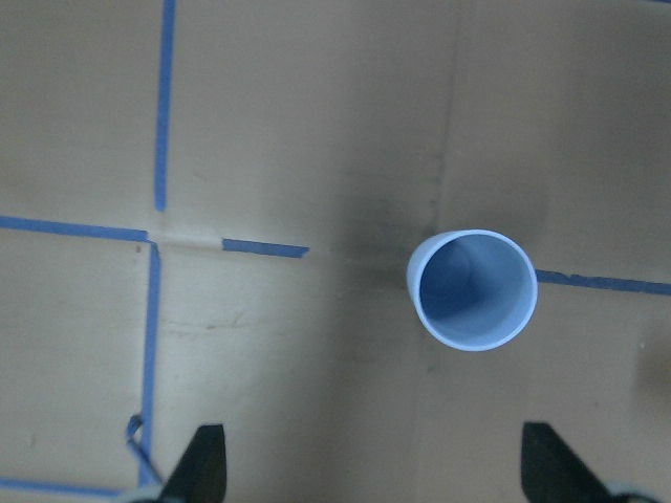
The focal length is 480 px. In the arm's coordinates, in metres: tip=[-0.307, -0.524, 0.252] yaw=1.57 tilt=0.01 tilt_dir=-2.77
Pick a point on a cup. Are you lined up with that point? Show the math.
Cup: pixel (472, 278)
Going straight down, the gripper lands at: (354, 292)
Offset right in the picture ~ 0.099 m
Offset up in the picture ~ 0.013 m
Picture right, in the arm's axes = (cos(yaw), sin(yaw)) = (cos(1.57), sin(1.57)) = (0.001, 1.000)
Picture up, in the arm's axes = (-sin(yaw), cos(yaw)) = (-1.000, 0.001)
Move = offset right * picture right + offset up * picture up = 0.099 * (0.001, 1.000) + 0.013 * (-1.000, 0.001) = (-0.013, 0.099) m
Target = tip + move = (-0.307, -0.524) + (-0.013, 0.099) = (-0.320, -0.425) m
Distance to move = sqrt((-0.013)**2 + 0.099**2) = 0.100 m
Lined up (within 0.02 m)? 0.100 >= 0.02, so no
